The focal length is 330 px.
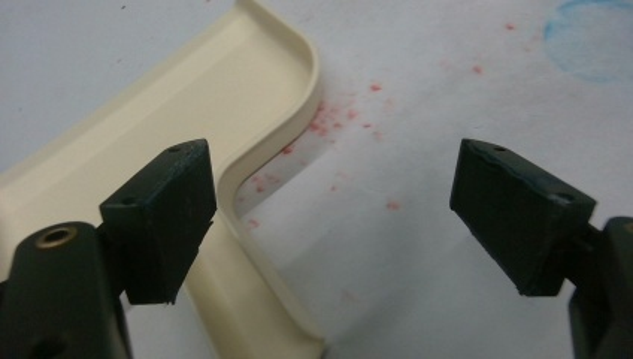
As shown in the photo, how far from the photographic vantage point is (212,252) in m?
0.136

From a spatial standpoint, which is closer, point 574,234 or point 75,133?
point 574,234

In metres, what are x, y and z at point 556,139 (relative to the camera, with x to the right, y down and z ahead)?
(0.093, -0.016, 0.125)

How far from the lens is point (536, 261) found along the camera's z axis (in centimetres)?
7.0

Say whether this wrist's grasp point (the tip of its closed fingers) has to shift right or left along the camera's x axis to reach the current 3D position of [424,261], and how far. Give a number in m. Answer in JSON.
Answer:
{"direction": "right", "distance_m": 0.034}

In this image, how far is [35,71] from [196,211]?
216 mm

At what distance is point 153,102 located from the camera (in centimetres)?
17.9

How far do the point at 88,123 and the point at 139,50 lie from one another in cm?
5.6

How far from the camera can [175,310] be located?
0.426 feet

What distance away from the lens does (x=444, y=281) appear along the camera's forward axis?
4.46 inches

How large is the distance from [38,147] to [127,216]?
16.9cm

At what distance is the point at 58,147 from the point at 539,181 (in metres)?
0.223

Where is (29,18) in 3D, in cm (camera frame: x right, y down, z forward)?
(-21.9, -12.2, 24.5)

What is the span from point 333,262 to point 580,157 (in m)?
0.101

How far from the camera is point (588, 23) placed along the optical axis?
0.143m

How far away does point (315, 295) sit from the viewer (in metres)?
0.120

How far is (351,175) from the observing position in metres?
0.137

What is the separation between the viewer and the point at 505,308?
0.349 ft

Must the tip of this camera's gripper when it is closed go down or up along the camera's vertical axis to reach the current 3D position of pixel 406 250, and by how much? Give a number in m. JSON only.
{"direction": "down", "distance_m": 0.031}

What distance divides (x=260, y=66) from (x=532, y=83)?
0.129m

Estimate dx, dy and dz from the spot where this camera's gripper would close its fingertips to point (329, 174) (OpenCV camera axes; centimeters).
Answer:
(0.1, 0.2, 3.2)

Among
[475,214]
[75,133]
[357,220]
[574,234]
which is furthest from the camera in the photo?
[75,133]

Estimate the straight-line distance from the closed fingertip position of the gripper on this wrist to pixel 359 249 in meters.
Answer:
0.037

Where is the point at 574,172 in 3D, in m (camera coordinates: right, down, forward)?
(0.095, -0.003, 0.119)

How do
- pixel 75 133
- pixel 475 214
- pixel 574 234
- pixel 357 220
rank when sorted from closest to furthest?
pixel 574 234 < pixel 475 214 < pixel 357 220 < pixel 75 133

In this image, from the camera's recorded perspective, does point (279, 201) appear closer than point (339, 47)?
Yes
